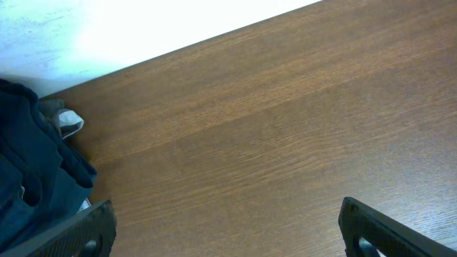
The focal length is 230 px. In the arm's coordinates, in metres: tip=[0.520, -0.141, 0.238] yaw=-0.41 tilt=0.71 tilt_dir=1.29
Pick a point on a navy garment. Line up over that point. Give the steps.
Navy garment: at (43, 168)
Spot straight below the gripper: (247, 195)
Error right in the image ≈ -0.272 m
Error up in the image ≈ 0.032 m
Image right, in the arm's axes = (cos(yaw), sin(yaw)) = (cos(-0.41), sin(-0.41)) = (0.917, -0.399)
Image up, in the arm's axes = (-sin(yaw), cos(yaw)) = (0.399, 0.917)
Move = error right · image right + error up · image up = -0.272 · (0.917, -0.399) + 0.032 · (0.399, 0.917) = (-0.237, 0.138) m
Goal = tip + move = (0.520, -0.141) + (-0.237, 0.138) = (0.283, -0.003) m
Length of the move = √((-0.237)² + 0.138²) = 0.274 m
Lined up before moving (within 0.02 m)? 0.274 ≥ 0.02, so no
